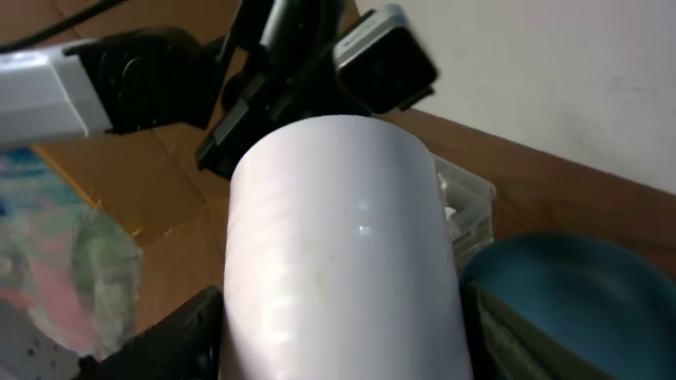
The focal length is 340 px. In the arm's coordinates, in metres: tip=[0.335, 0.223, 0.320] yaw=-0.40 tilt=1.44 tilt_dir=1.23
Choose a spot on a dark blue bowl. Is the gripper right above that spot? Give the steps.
Dark blue bowl: at (571, 296)
Where the gripper would land: (333, 314)
Error right in the image ≈ 0.154 m
Error up in the image ≈ 0.198 m
Image right, in the arm's axes = (cos(yaw), sin(yaw)) = (cos(-0.40), sin(-0.40)) = (0.921, -0.389)
Image up, in the arm's axes = (-sin(yaw), cos(yaw)) = (0.389, 0.921)
Move = error right × image right + error up × image up = 0.154 × (0.921, -0.389) + 0.198 × (0.389, 0.921) = (0.219, 0.122) m
New position = tip + move = (0.335, 0.223) + (0.219, 0.122) = (0.554, 0.345) m
Distance to move = √(0.219² + 0.122²) = 0.251 m
Lined up (within 0.02 m)? 0.251 ≥ 0.02, so no
